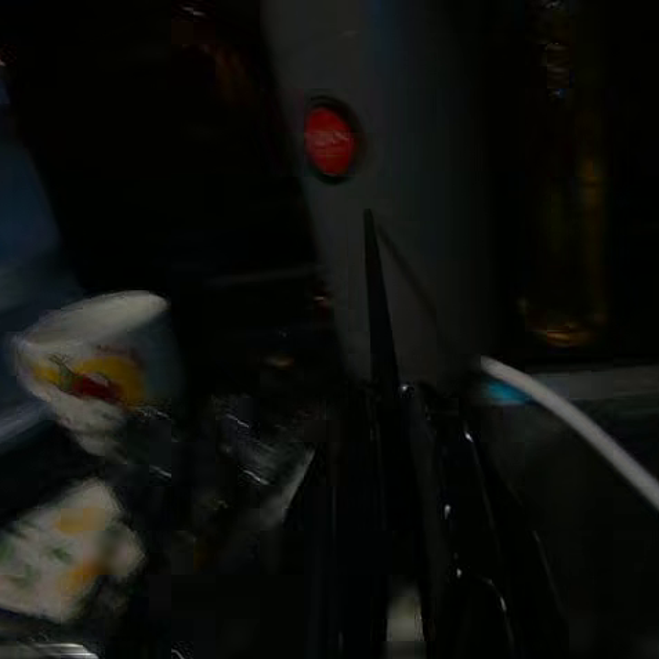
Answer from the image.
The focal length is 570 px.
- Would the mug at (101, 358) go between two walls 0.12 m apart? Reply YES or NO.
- YES
